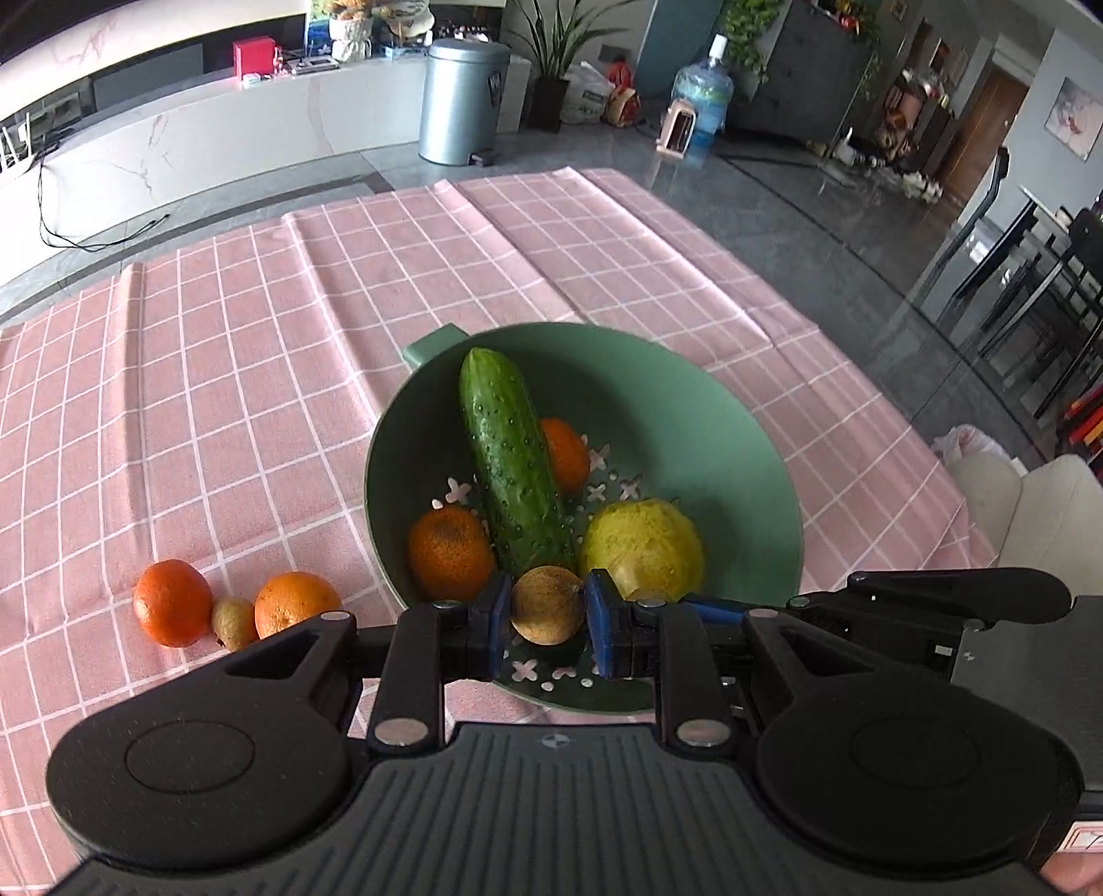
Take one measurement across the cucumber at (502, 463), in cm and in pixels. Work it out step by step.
Real size ≈ 3.3 cm
Edge pixels: (476, 470), (547, 453)
Size in pixels = √((547 − 476)² + (470 − 453)²) = 73 px
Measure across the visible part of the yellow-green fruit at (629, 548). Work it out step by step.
Real size ≈ 5.6 cm
Edge pixels: (582, 546), (703, 552)
Size in pixels = √((703 − 582)² + (552 − 546)²) = 121 px
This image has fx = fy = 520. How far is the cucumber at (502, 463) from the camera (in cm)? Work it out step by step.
Distance = focal length × real size ÷ size in pixels = 520 × 3.3 ÷ 73 = 23.5 cm
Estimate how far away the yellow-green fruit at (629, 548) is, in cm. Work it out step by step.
Distance = focal length × real size ÷ size in pixels = 520 × 5.6 ÷ 121 = 24.1 cm
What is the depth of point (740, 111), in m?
2.040
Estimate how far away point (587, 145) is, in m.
1.704
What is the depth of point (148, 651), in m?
0.190
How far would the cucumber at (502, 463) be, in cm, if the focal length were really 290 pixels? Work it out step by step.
Distance = focal length × real size ÷ size in pixels = 290 × 3.3 ÷ 73 = 13.1 cm
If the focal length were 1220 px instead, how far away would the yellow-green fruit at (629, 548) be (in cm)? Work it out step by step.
Distance = focal length × real size ÷ size in pixels = 1220 × 5.6 ÷ 121 = 56.5 cm
